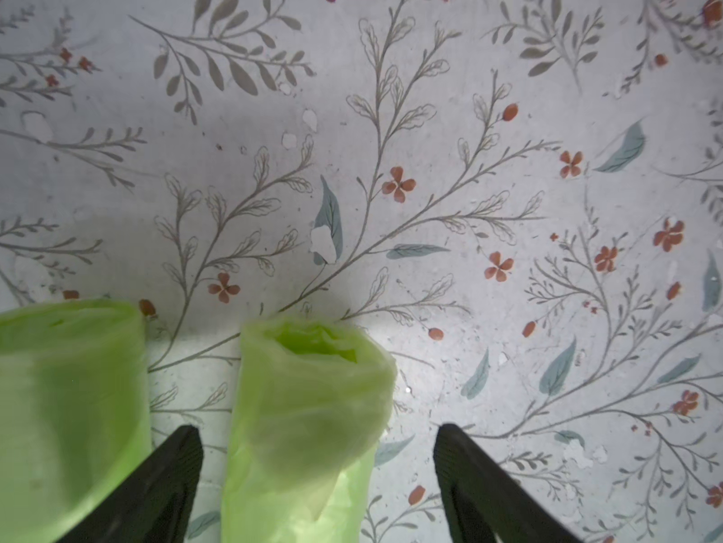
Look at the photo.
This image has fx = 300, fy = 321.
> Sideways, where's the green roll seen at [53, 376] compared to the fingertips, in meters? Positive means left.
0.077
